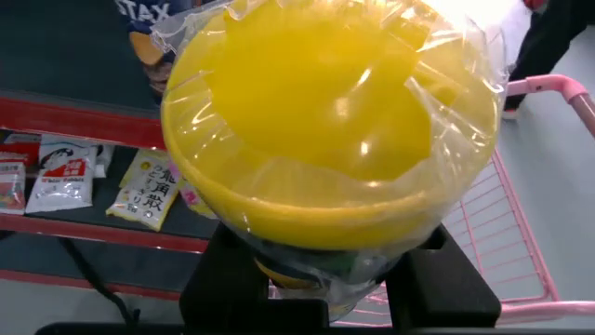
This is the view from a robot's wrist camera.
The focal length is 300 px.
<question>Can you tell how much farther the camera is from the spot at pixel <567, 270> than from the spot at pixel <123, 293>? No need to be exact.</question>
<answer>37 centimeters</answer>
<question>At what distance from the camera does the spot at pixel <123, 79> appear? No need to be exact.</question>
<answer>38 centimeters</answer>
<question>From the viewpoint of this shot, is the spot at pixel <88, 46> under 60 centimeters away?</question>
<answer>yes</answer>
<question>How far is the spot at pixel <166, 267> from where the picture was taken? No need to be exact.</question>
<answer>104 centimeters</answer>
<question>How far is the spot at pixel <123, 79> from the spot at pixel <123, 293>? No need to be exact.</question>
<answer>95 centimeters</answer>
